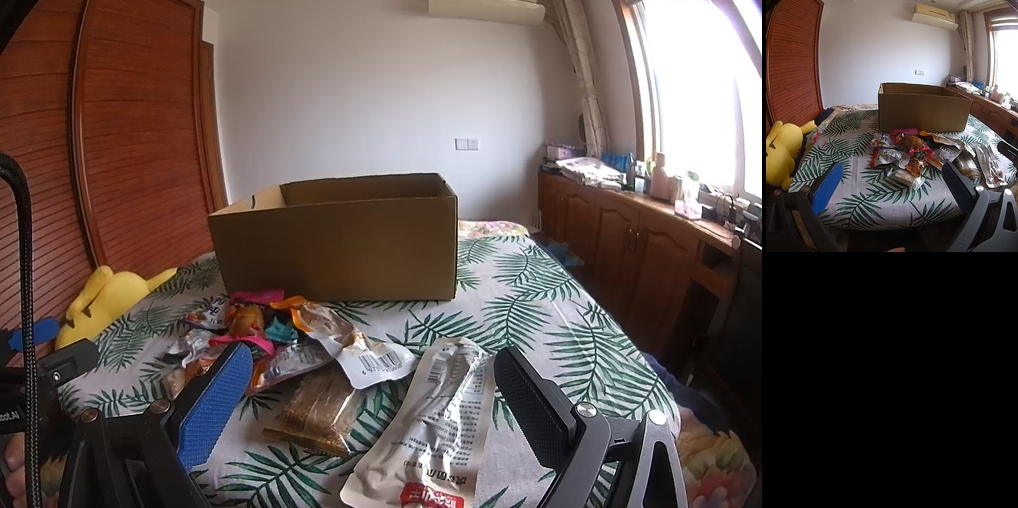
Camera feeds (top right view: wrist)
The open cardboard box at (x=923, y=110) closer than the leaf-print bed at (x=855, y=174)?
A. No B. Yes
A
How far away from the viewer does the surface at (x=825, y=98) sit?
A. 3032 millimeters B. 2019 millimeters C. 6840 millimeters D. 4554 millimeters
B
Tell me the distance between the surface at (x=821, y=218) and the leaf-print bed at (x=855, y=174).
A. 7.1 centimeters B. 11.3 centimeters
B
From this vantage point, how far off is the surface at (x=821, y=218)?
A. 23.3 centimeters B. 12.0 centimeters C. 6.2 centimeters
B
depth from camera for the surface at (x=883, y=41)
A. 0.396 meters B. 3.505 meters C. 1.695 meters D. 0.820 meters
C
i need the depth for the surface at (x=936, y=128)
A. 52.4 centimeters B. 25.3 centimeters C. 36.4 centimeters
C
